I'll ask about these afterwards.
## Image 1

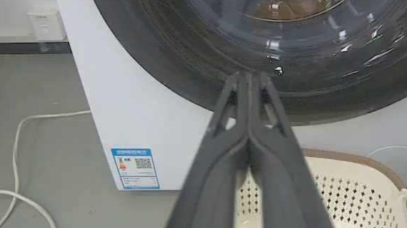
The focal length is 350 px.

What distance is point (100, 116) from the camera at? Approximately 0.593 m.
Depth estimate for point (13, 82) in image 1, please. Approximately 1.113 m.
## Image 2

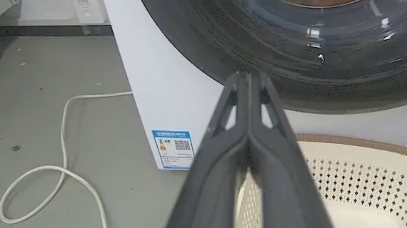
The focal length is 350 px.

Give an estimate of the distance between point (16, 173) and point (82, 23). Approximately 0.566 m.
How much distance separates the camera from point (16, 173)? Approximately 0.843 m.
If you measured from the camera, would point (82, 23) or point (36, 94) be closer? Point (36, 94).
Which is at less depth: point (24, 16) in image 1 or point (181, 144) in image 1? Point (181, 144) in image 1.
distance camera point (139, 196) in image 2 Approximately 0.736 m.
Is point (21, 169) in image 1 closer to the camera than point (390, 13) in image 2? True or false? False.
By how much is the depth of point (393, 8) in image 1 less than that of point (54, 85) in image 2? 0.671 m.
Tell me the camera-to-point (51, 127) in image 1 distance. Approximately 0.935 m.
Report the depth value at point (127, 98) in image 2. Approximately 0.961 m.
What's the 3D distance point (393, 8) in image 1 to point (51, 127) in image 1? Approximately 0.826 m.
